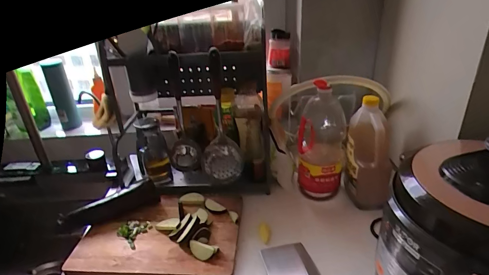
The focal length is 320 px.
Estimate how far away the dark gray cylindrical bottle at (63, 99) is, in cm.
99.2
